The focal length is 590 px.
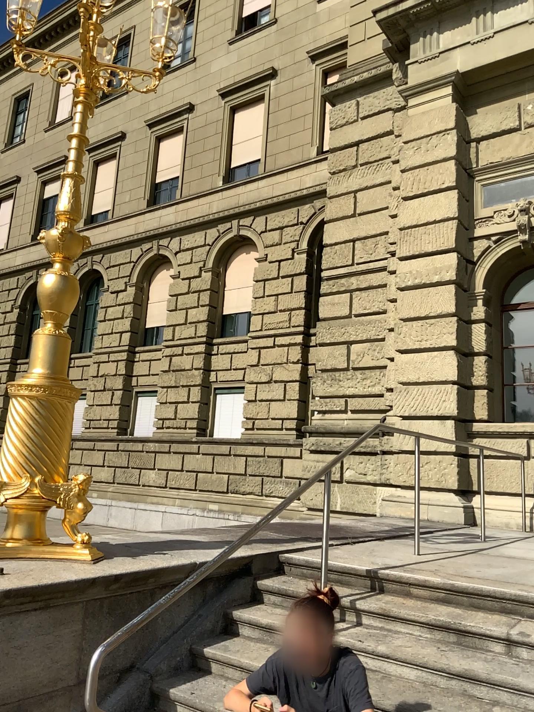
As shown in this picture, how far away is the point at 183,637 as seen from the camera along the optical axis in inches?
137

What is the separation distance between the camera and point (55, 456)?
3.48 metres

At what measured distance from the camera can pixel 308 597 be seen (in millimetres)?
2273

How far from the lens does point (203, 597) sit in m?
3.80

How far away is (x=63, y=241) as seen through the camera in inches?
145

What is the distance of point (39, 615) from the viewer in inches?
112

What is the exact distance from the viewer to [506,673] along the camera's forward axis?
2.86m

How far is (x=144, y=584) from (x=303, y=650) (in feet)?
4.73

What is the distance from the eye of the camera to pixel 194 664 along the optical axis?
136 inches

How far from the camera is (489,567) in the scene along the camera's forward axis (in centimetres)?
410

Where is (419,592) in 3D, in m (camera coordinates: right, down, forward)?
(0.97, 1.53, 3.71)

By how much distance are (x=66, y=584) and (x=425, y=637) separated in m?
1.93

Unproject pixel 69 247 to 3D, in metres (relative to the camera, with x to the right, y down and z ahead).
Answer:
(-1.21, -0.62, 3.66)

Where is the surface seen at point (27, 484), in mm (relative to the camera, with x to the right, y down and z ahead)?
(-1347, 767, 3352)
